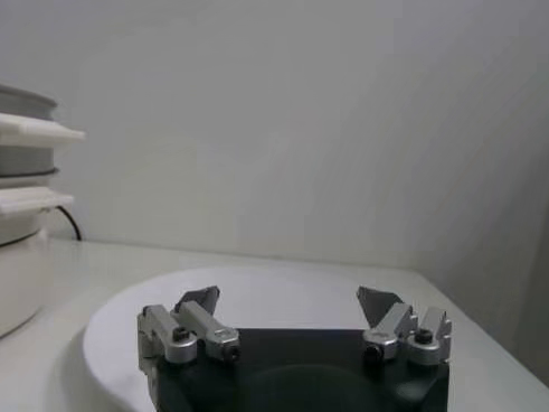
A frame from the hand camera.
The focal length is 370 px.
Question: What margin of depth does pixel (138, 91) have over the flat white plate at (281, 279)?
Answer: Around 5.5 in.

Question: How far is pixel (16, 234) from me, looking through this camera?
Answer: Around 12.6 in.

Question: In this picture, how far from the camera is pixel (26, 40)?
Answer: Around 24.6 in.

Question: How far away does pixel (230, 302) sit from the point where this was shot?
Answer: Around 17.2 in.

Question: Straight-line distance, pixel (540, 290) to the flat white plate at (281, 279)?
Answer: Around 19.7 in.

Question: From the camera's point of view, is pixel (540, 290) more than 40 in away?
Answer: No.

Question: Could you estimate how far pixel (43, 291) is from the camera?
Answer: Around 14.5 in.

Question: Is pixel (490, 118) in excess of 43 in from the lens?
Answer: No.

